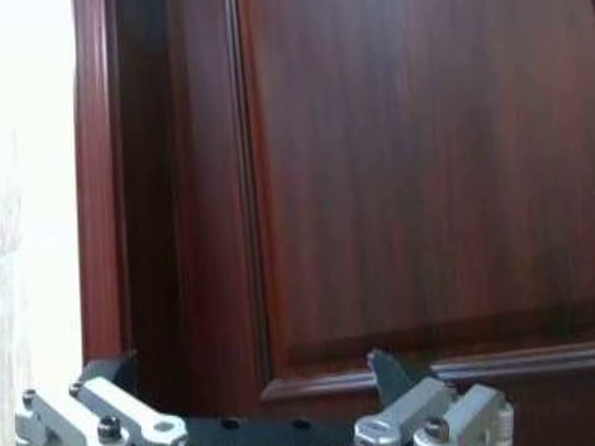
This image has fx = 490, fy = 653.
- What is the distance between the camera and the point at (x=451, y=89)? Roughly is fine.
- 0.52 m or so.
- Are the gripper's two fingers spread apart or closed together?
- The two fingers are spread apart.
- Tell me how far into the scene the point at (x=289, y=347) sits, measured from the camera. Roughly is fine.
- Roughly 0.58 m from the viewpoint.
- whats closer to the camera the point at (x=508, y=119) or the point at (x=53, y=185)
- The point at (x=508, y=119) is closest.
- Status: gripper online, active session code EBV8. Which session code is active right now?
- The active session code is EBV8.
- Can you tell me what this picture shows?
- It shows a robot gripper with silver linkages and dark fingertips in front of a reddish-brown wooden panel with moulded trim, with a bright, washed-out area at the left.
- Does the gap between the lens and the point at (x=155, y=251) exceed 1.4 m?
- No
